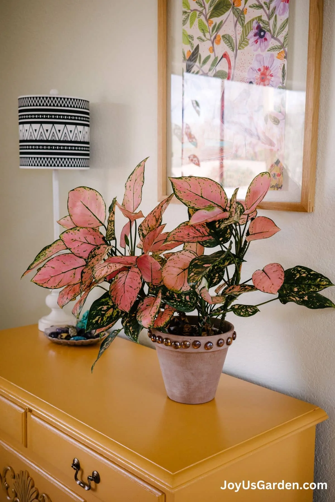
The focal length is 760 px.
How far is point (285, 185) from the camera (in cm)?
177.2
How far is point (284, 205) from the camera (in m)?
1.766
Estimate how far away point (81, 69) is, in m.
2.414
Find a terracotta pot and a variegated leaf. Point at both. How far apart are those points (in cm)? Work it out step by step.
Terracotta pot: pixel (192, 363), depth ~ 162.7 cm
Variegated leaf: pixel (134, 188), depth ~ 162.6 cm
Difference across the image ~ 39.6 cm
Depth difference = 162.7 - 162.6 = 0.1 cm
Straight-line distance = sqrt(difference across the image**2 + depth difference**2) = sqrt(39.6**2 + 0.1**2) = 39.6 cm
